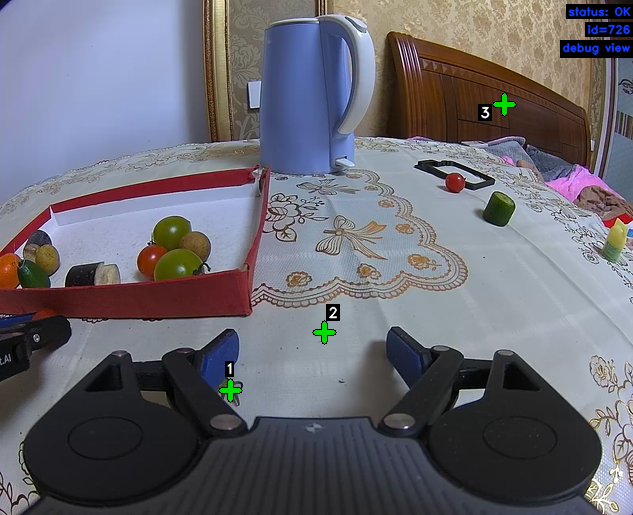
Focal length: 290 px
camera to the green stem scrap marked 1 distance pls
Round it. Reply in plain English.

The depth is 13 centimeters.

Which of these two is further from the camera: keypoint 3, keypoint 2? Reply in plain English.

Keypoint 3, it's more distant.

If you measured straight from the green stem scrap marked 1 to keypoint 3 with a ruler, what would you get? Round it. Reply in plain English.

Around 150 centimeters, point to point.

